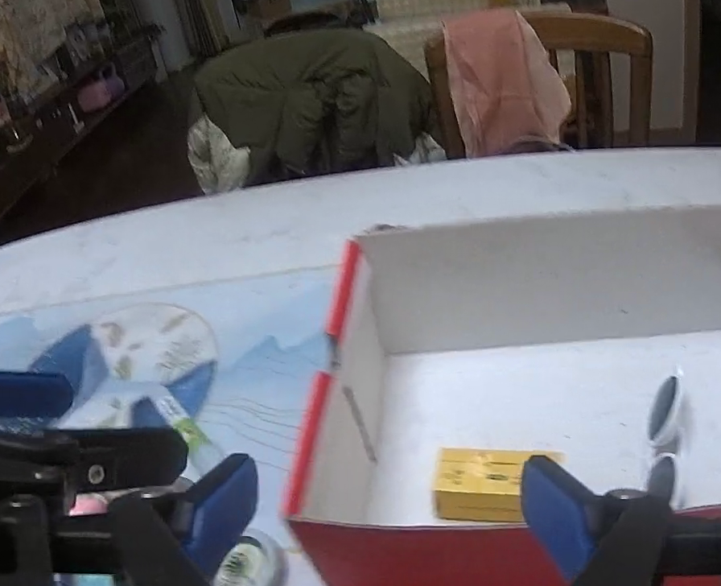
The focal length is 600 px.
point x=386, y=187 / point x=366, y=88 distance (inches) = 25.9
Euclidean distance point x=360, y=297 to point x=427, y=542 (inches) = 7.2
larger camera distance point x=386, y=187 or point x=360, y=297 = point x=386, y=187
point x=615, y=286 vs point x=21, y=148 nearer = point x=615, y=286
camera depth of point x=366, y=88 (inches) = 48.7
